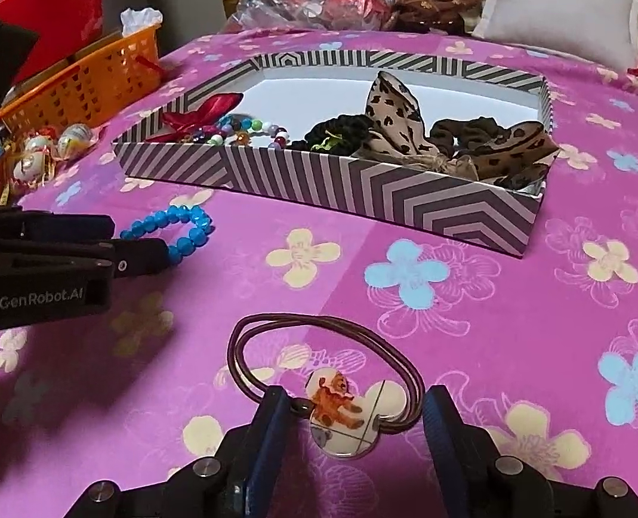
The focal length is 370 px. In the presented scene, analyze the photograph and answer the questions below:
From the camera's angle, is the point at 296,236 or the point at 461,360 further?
the point at 296,236

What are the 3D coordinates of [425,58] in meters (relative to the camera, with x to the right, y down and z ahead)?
(0.100, -0.203, 0.318)

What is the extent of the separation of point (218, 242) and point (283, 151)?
0.063 metres

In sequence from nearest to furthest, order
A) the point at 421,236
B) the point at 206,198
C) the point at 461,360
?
1. the point at 461,360
2. the point at 421,236
3. the point at 206,198

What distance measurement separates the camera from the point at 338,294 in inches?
6.48

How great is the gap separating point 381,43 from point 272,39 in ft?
0.976

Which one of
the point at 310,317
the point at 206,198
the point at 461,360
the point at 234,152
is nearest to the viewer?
the point at 461,360

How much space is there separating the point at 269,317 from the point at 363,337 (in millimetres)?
43

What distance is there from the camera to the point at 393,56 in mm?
334

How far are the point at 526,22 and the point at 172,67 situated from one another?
76.8cm

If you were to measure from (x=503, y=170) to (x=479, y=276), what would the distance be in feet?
0.182

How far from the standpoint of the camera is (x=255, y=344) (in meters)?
0.152

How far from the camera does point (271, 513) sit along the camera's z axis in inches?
3.95

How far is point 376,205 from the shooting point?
18.9 cm

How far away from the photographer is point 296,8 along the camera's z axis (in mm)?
821

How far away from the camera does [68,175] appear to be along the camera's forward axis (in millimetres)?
364

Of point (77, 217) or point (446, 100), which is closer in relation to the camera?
point (77, 217)

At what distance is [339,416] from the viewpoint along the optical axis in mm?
117

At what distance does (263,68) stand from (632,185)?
0.414 m

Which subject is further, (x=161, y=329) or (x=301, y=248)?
(x=301, y=248)

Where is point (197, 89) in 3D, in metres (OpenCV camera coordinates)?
(-0.130, -0.182, 0.347)

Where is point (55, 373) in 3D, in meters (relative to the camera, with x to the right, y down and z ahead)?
(-0.147, 0.056, 0.157)

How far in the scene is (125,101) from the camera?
20.69 inches
